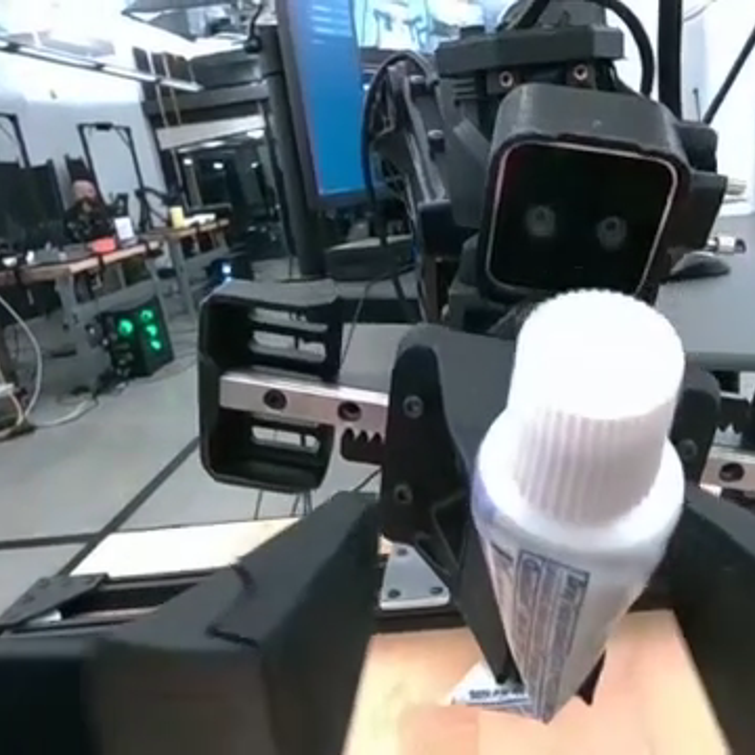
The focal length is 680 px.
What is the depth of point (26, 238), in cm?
447.5
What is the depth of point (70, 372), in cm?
453.0
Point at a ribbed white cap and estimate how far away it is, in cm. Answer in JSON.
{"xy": [590, 370], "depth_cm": 6.9}
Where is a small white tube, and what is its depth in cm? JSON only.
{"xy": [577, 491], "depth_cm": 7.3}
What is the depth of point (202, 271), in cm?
596.9
